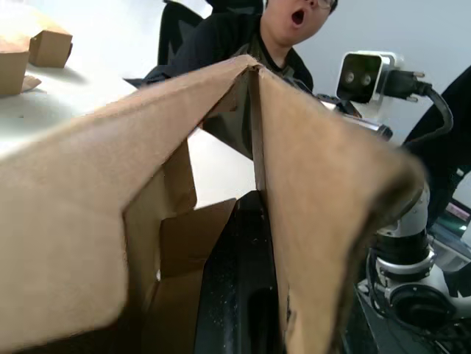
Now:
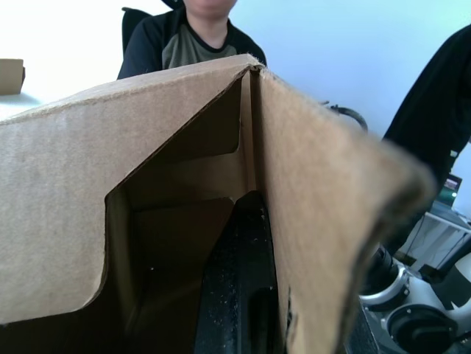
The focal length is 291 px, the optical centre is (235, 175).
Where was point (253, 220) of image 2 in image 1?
on the gripper
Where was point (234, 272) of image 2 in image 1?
on the gripper
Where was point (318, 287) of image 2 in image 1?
on the gripper
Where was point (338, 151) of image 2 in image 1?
on the gripper
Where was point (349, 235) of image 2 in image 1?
on the gripper
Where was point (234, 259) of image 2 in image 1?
on the gripper
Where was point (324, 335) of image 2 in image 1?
on the gripper
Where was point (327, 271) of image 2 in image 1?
on the gripper
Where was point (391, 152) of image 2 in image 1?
on the gripper
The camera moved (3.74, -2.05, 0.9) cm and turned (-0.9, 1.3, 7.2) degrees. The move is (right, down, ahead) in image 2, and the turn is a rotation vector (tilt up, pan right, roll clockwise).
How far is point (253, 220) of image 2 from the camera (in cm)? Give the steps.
Match in image 1: it moves with the camera, so can't triangulate
Estimated depth ≈ 7.1 cm
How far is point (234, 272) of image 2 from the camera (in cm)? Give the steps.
Match in image 1: it moves with the camera, so can't triangulate
Estimated depth ≈ 5.9 cm
